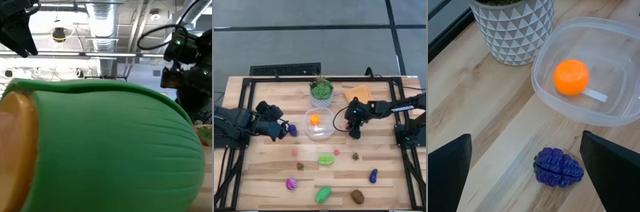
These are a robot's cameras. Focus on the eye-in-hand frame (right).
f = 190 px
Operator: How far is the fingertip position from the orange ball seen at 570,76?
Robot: It's 0.197 metres.
